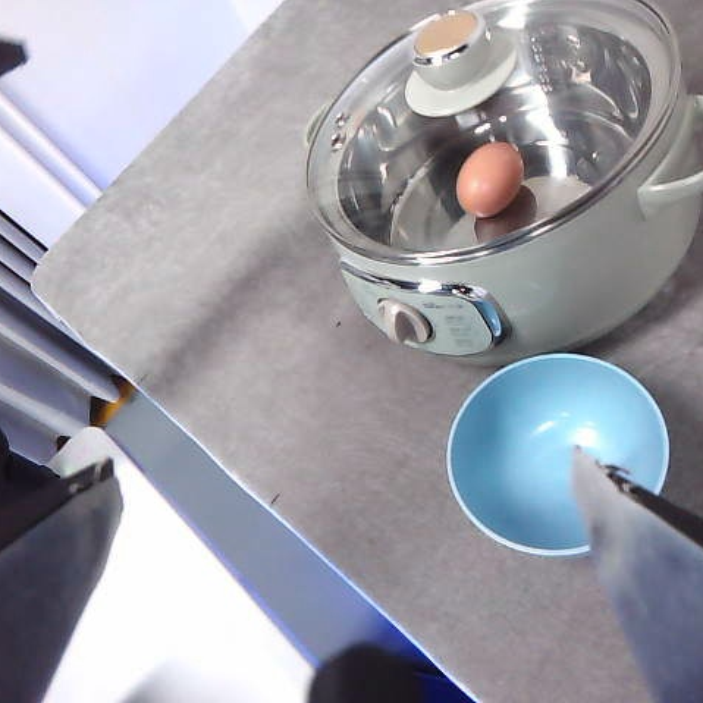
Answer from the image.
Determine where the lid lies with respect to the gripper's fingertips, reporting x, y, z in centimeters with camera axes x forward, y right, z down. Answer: (33.3, 15.1, -21.5)
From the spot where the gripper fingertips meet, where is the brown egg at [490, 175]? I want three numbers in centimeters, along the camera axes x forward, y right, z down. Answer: (32.5, 9.5, -14.6)
